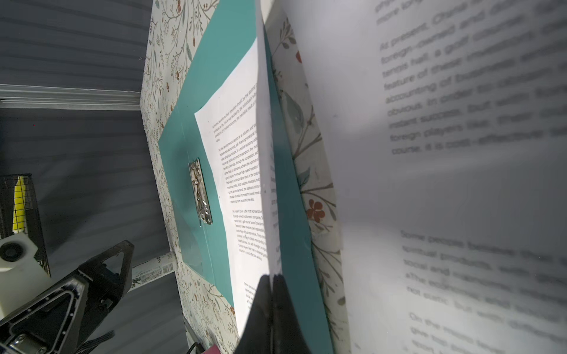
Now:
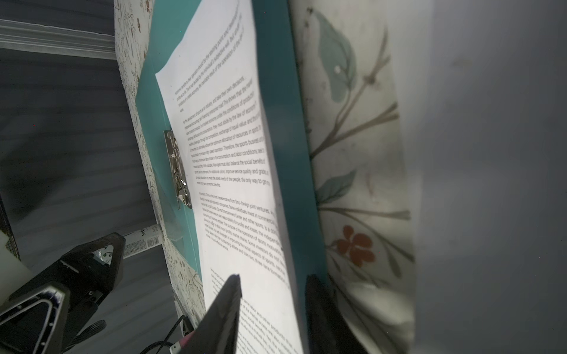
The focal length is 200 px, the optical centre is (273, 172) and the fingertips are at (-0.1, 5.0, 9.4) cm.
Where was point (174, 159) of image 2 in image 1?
[197, 185]
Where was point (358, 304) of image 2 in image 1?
[321, 248]
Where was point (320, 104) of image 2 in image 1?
[291, 135]
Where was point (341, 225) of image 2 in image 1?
[308, 200]
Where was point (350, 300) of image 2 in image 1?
[318, 246]
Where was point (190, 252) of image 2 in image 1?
[208, 267]
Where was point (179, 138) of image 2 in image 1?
[212, 164]
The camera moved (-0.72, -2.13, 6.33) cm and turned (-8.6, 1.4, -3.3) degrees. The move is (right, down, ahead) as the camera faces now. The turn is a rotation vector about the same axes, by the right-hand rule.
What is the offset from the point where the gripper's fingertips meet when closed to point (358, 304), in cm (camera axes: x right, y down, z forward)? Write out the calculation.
Match in image 1: (321, 248)
Lens distortion: small
With the camera's turn undone = (321, 248) rotated by (8.6, -1.4, 3.3) degrees = (310, 217)
Disparity in y = 217 - 304 = -87 px
Pixels from centre = 217 - 172 = 45 px
Depth = (focal length * move down - pixels from centre * move ahead) / disparity = (200 * (-2.13) - 45 * 6.33) / (-87) = (-426 - 284.85) / (-87) = -710.85 / (-87) = 8.2 cm
Right of the camera ~ 3.5 cm
Down from the camera ~ 5.1 cm
From the fingertips = (right, down, depth) - fingertips = (3.5, 5.1, 8.2) - (-0.1, 5.0, 9.4) = (3.6, 0.1, -1.2) cm
Between the fingers? maybe
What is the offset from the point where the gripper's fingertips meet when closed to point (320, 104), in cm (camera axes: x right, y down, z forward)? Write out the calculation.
Match in image 1: (291, 135)
Lens distortion: small
With the camera's turn undone = (291, 135) rotated by (8.6, -1.4, 3.3) degrees = (290, 104)
Disparity in x = 290 - 320 = -30 px
Pixels from centre = 290 - 273 = 17 px
Depth = (focal length * move right - pixels from centre * move ahead) / disparity = (200 * (-0.72) - 17 * 6.33) / (-30) = (-144 - 107.61) / (-30) = -251.61 / (-30) = 8.4 cm
Right of the camera ~ 2.0 cm
Down from the camera ~ -2.7 cm
From the fingertips = (right, down, depth) - fingertips = (2.0, -2.7, 8.4) - (-0.1, 5.0, 9.4) = (2.1, -7.7, -1.0) cm
Between the fingers? no
